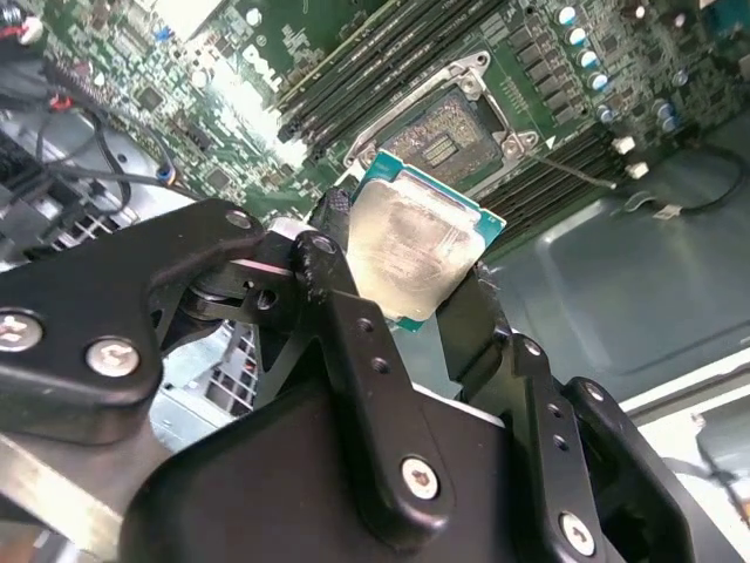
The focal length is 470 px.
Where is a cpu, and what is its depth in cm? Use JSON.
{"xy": [410, 251], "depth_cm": 14.4}
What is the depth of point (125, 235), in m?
0.08
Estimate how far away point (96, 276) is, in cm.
7.0
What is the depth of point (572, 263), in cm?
28.4
